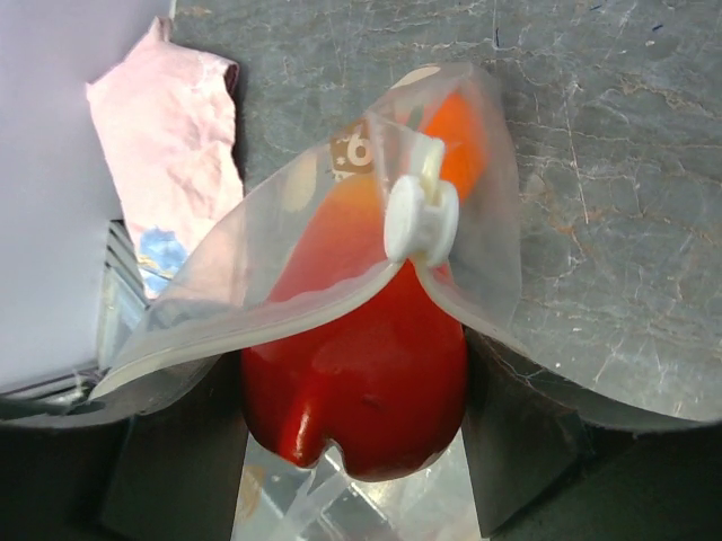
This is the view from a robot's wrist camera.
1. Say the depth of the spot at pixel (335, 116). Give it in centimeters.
36.4 centimeters.
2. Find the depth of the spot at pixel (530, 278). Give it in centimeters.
28.4 centimeters.
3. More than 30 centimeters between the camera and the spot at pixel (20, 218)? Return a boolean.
True
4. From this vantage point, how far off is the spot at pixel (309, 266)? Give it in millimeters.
121 millimeters.
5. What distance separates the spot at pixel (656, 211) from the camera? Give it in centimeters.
23.7 centimeters.
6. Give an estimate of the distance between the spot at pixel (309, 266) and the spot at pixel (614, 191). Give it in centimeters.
20.7 centimeters.
